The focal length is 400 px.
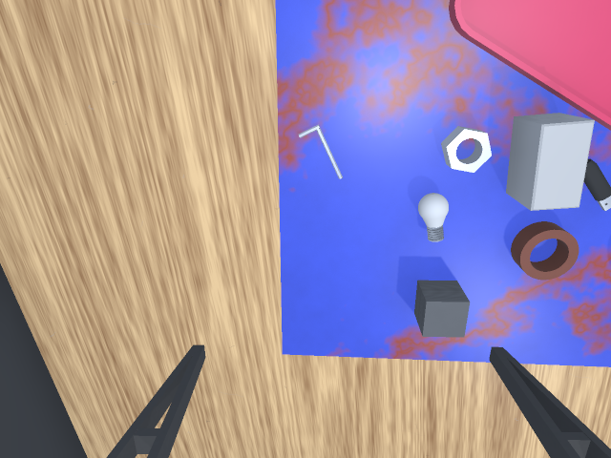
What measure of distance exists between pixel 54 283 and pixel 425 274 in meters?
0.370

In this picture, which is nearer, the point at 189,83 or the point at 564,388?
the point at 189,83

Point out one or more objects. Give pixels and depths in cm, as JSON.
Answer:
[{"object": "hex key", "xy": [325, 145], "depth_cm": 33.5}, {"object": "block", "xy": [548, 160], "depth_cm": 28.6}, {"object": "USB stick", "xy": [598, 185], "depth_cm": 32.9}, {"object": "nut", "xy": [474, 157], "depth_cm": 32.5}, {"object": "bulb", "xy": [433, 215], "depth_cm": 33.1}]

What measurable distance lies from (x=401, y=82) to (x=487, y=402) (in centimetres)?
35.1

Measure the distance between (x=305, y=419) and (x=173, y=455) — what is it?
0.178 metres

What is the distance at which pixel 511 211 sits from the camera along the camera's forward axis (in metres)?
0.352

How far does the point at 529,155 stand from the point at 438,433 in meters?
0.332

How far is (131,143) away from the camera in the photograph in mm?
347

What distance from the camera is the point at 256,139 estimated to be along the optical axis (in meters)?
0.340

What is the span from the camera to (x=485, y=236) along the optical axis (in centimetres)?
36.2

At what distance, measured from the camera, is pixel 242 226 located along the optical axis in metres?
0.371

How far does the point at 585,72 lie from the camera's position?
0.997 feet

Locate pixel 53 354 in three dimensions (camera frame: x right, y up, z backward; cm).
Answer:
(-27.8, -13.9, -44.2)

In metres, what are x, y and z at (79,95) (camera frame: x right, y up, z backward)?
(-0.189, 0.111, -0.333)

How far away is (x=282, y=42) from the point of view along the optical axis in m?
0.309

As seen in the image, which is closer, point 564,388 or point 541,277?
point 541,277

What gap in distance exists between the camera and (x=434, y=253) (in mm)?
371

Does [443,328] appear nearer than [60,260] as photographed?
Yes
